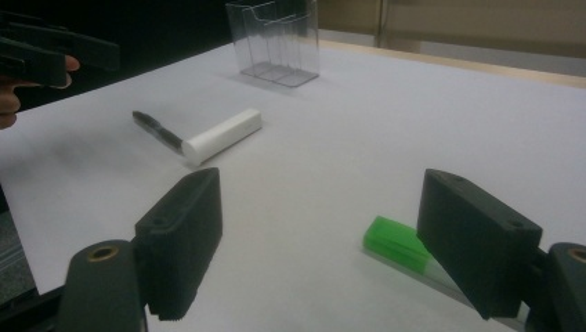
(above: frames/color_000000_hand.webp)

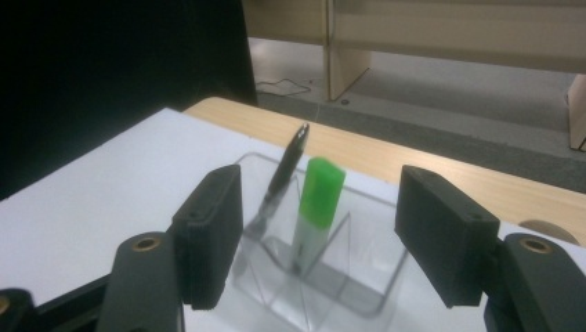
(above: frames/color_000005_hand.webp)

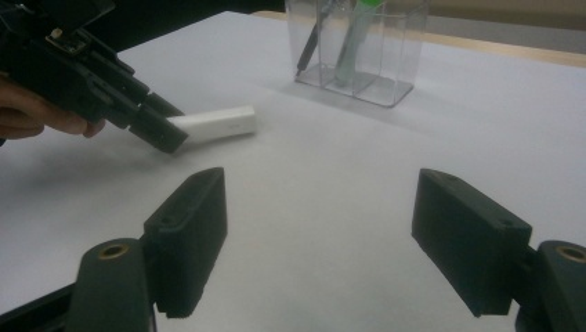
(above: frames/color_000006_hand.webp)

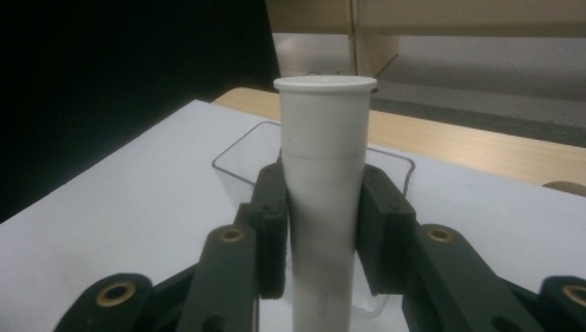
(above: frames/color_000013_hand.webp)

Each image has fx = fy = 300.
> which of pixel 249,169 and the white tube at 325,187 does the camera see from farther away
Pixel 249,169.
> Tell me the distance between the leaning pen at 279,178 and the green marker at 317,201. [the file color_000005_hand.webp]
Around 32 mm.
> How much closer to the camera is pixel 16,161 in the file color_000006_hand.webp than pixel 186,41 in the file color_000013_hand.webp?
983 mm.
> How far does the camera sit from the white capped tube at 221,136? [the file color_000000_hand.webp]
Around 296 mm.
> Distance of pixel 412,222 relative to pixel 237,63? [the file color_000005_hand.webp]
Around 1435 mm.
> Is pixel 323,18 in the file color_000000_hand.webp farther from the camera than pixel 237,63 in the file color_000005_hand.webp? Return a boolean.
True
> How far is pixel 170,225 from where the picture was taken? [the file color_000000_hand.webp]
Around 67 mm.
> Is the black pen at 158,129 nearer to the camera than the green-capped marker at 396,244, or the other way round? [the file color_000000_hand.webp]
The green-capped marker.
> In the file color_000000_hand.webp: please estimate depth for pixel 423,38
Around 1618 mm.
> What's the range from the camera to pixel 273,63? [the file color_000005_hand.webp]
Around 2385 mm.
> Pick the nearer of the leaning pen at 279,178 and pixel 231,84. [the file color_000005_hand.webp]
The leaning pen at 279,178.
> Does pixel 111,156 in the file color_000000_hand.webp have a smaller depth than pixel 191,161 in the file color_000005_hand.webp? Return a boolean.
True
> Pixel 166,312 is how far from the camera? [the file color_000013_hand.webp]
Around 61 mm.
